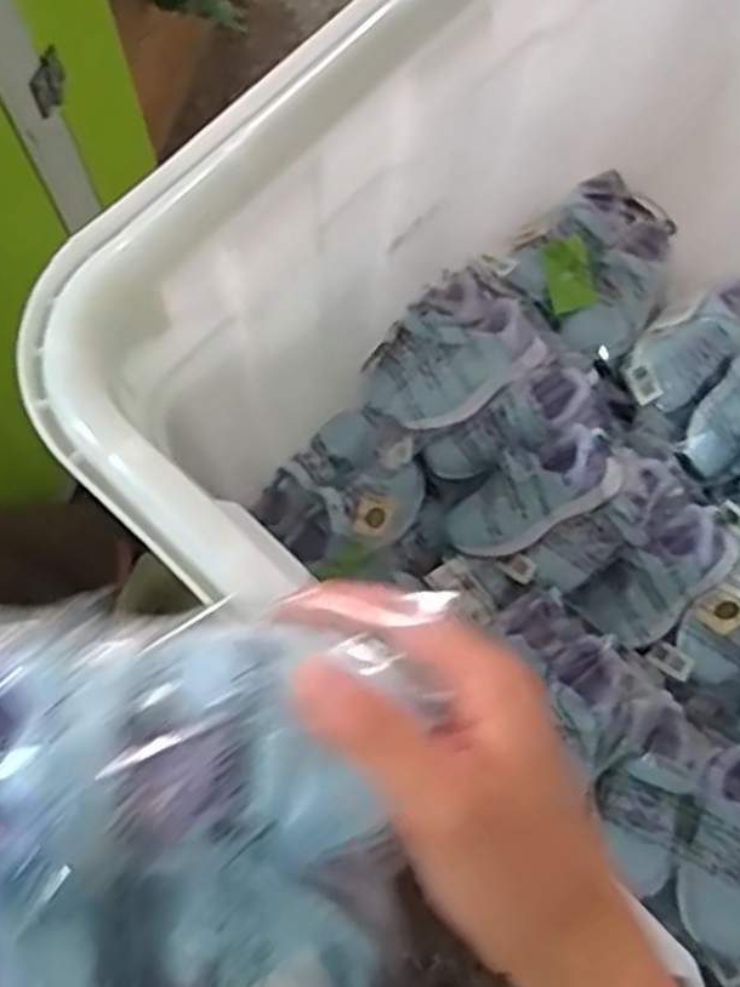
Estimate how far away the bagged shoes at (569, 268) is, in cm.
100.1
